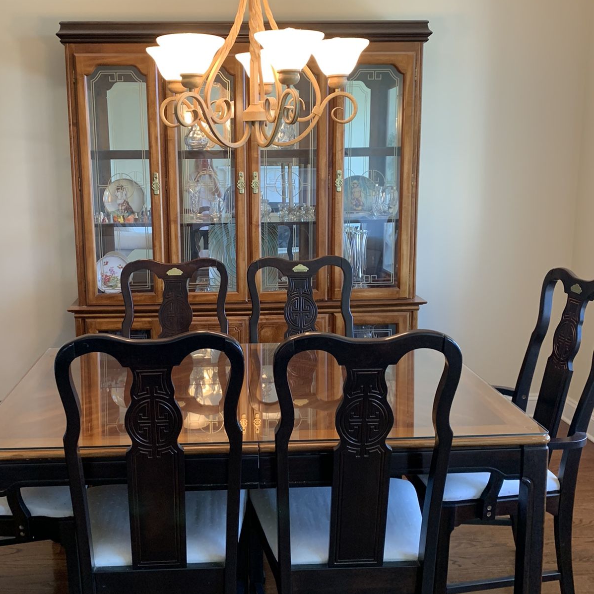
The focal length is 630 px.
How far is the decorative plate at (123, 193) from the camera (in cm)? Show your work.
Edge pixels: (102, 196), (144, 196)
Real span ~ 20.5 cm
Span in pixels = 144 - 102 = 42 px
Distance = focal length * real span / span in pixels = 630 * 20.5 / 42 = 307.5 cm
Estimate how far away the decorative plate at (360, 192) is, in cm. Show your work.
Edge pixels: (360, 175), (360, 214)
Real span ~ 19.2 cm
Span in pixels = 214 - 175 = 39 px
Distance = focal length * real span / span in pixels = 630 * 19.2 / 39 = 310.2 cm
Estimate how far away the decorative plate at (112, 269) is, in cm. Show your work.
Edge pixels: (115, 250), (104, 293)
Real span ~ 21.6 cm
Span in pixels = sqrt((115 - 104)**2 + (293 - 250)**2) = 44 px
Distance = focal length * real span / span in pixels = 630 * 21.6 / 44 = 309.3 cm
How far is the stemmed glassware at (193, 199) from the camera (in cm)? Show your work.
Edge pixels: (193, 180), (195, 219)
Real span ~ 19.4 cm
Span in pixels = sqrt((195 - 193)**2 + (219 - 180)**2) = 39 px
Distance = focal length * real span / span in pixels = 630 * 19.4 / 39 = 313.4 cm
